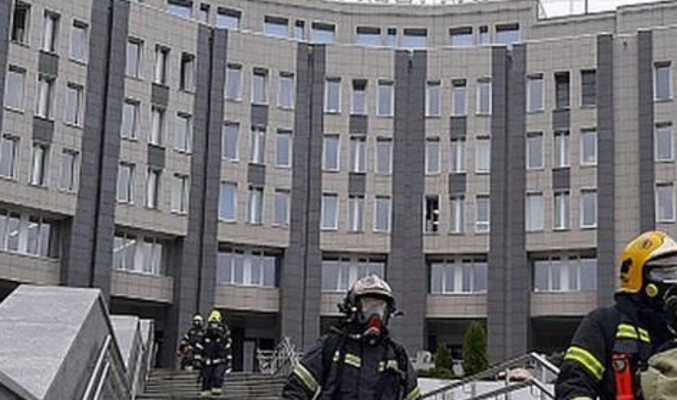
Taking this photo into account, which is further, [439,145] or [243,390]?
[439,145]

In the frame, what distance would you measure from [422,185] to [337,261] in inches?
194

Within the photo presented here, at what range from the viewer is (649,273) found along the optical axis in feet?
18.8

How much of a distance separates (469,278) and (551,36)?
1465 cm

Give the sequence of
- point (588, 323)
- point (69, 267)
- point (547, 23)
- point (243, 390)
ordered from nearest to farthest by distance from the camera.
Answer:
point (588, 323) → point (243, 390) → point (69, 267) → point (547, 23)

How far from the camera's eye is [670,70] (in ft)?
160

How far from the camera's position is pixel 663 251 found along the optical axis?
5.71m

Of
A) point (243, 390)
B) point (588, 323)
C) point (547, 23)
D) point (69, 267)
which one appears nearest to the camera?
point (588, 323)

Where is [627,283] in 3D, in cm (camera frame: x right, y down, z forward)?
(143, 41, 578)

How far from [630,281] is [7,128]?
4132 cm

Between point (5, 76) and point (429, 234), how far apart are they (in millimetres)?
18266

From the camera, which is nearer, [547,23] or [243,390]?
[243,390]

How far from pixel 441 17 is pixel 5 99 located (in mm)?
25698

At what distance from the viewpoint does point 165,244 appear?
49.3 meters

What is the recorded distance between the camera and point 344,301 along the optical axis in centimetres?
728

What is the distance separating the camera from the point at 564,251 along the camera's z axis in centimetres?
4911

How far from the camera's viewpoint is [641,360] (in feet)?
18.2

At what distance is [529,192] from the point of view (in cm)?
4998

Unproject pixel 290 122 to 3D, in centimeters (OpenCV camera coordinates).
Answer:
(-206, -334, 5174)

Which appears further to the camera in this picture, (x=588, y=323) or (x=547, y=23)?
(x=547, y=23)

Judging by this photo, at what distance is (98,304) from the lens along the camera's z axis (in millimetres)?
10081

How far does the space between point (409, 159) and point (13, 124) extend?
54.1ft

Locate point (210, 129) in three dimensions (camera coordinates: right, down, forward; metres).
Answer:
(-5.34, -2.93, 50.32)
